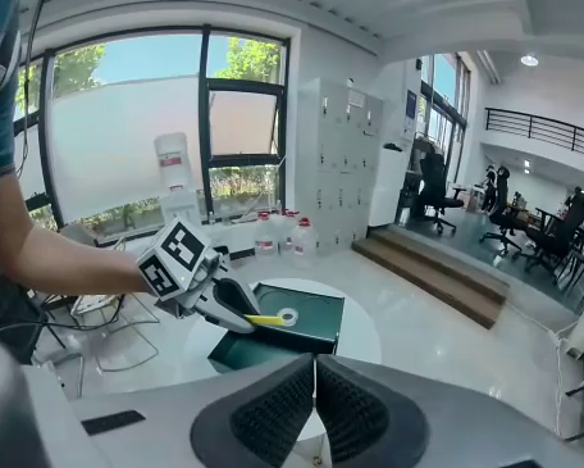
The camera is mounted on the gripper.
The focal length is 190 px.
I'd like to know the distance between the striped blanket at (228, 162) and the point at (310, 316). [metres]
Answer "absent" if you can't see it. absent
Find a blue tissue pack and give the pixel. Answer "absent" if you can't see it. absent
